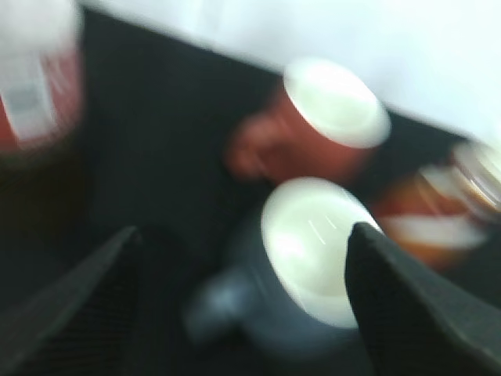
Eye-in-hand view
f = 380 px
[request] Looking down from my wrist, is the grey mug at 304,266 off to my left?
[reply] No
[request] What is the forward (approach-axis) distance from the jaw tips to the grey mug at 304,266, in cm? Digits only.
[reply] 5.0
